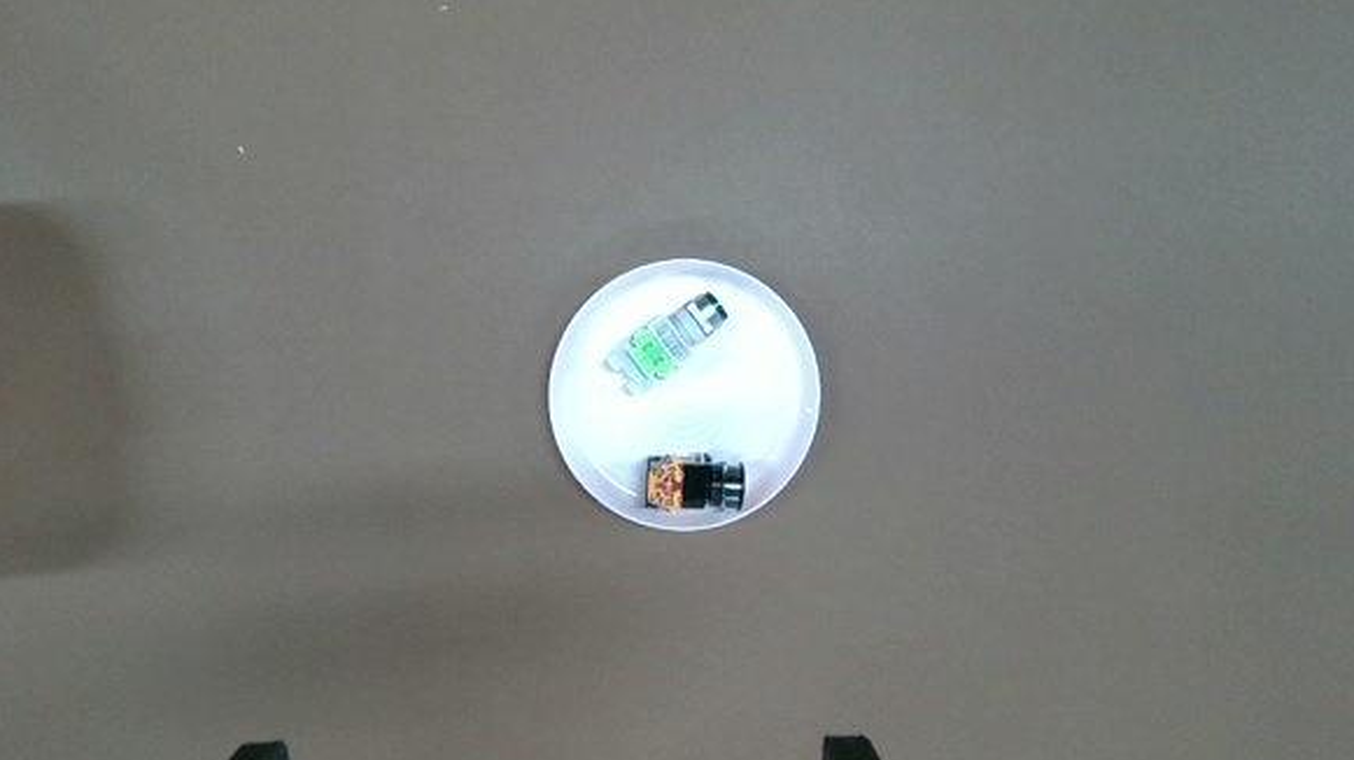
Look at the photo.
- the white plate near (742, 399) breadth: 0.185 m
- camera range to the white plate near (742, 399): 0.627 m
